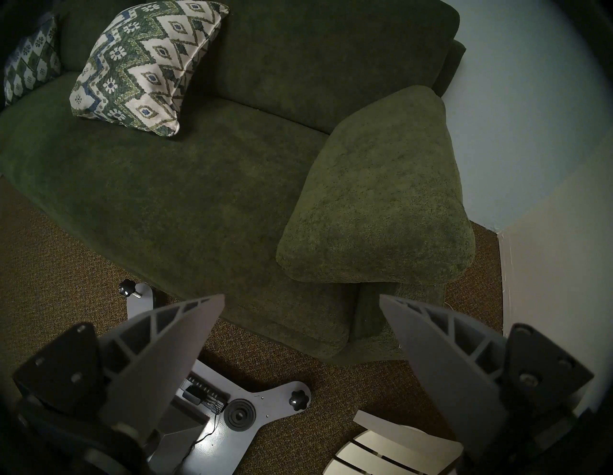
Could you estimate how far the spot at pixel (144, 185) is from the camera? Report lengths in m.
0.500
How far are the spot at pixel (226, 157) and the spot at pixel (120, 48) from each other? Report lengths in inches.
15.4
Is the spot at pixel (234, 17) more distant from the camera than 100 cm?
Nope.
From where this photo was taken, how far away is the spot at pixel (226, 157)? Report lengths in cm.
57.4
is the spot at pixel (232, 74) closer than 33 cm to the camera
Nope.
